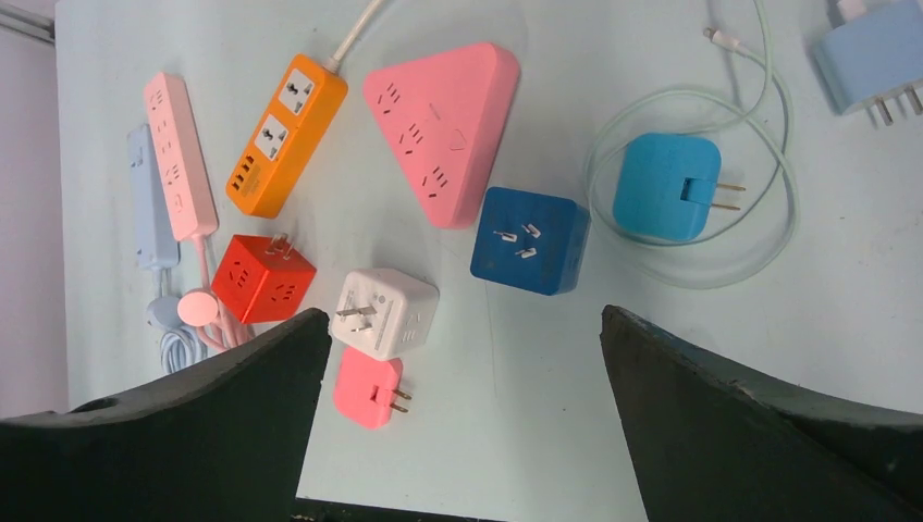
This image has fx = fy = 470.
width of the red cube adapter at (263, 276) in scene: 78 mm
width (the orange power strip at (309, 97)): 56 mm
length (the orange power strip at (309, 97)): 158 mm
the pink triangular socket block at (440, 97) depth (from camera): 344 mm
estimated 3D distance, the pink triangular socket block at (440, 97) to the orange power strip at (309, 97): 146 mm
